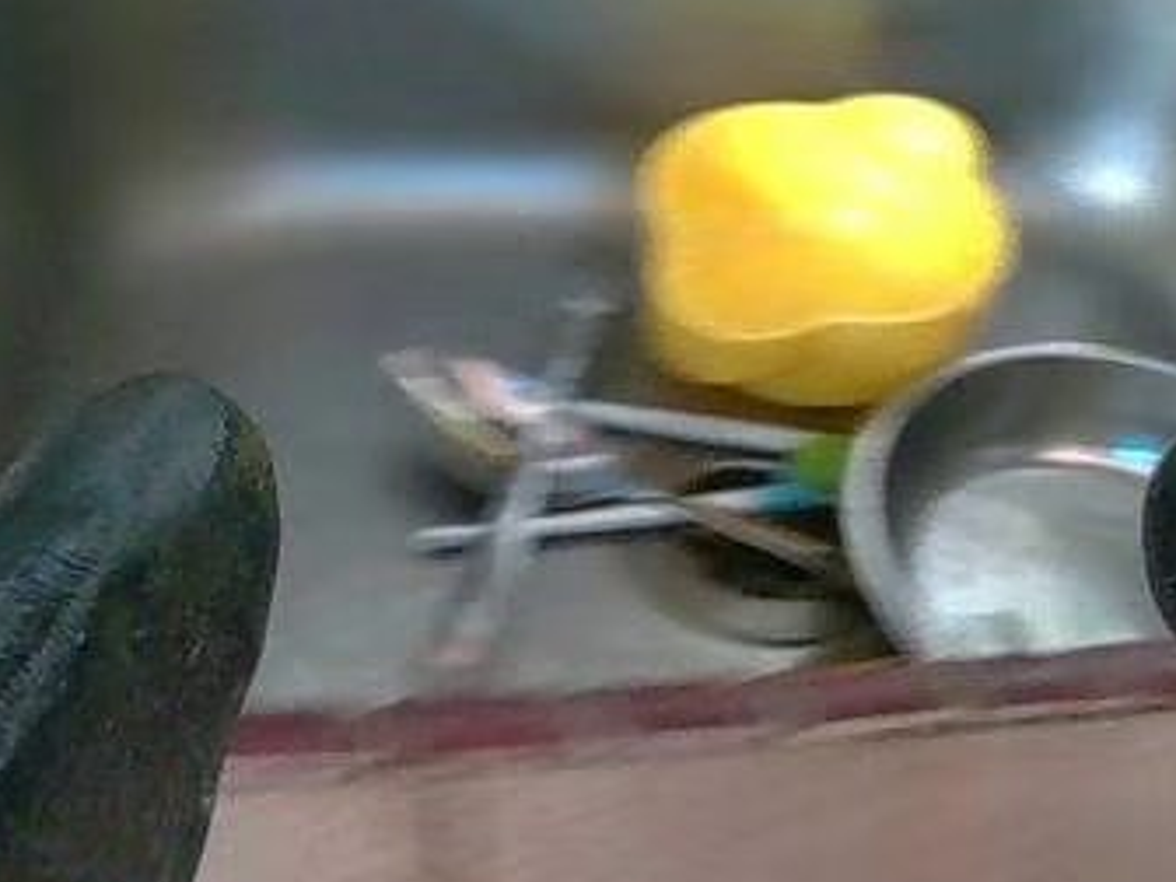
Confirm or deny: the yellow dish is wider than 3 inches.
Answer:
Yes.
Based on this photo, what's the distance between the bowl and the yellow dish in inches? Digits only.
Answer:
4.0
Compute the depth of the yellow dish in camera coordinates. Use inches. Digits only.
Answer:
16.1
